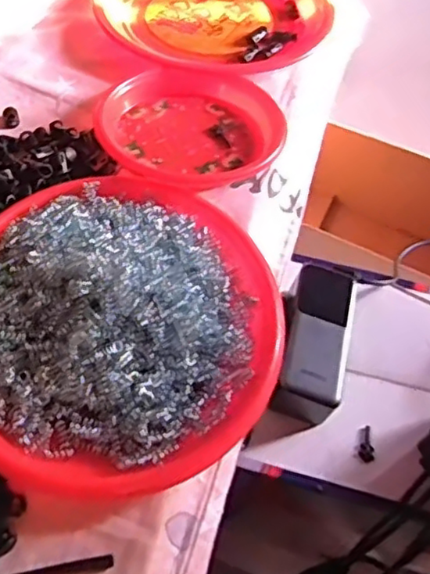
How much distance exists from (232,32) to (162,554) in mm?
494

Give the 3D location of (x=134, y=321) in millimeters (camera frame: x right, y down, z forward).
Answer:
(-54, 20, 414)

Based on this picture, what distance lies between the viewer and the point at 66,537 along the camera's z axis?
0.375 metres

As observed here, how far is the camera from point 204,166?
1.688 feet

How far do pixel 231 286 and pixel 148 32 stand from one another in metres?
0.334

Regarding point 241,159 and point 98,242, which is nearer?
point 98,242

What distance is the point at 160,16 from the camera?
641mm

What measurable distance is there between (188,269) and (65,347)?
0.101 metres

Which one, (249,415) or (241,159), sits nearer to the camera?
(249,415)

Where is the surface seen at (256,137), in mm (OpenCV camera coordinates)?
(37, -135, 542)

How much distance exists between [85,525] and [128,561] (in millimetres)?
30

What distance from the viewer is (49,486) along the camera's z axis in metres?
0.375

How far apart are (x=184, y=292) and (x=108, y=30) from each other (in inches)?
12.63

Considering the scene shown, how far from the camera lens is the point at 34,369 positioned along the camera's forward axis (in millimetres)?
402

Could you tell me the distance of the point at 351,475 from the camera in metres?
0.572

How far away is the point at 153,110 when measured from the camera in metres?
0.558

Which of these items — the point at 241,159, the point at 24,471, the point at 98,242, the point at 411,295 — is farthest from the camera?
the point at 411,295

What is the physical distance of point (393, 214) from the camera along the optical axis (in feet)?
3.740

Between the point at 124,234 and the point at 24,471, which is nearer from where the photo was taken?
the point at 24,471

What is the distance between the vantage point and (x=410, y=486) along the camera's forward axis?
0.577 metres

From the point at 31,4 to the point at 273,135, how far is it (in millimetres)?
333

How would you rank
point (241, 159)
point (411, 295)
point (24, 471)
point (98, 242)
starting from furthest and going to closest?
1. point (411, 295)
2. point (241, 159)
3. point (98, 242)
4. point (24, 471)

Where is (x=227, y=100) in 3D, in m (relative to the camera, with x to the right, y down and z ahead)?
(0.012, -0.177, 0.566)
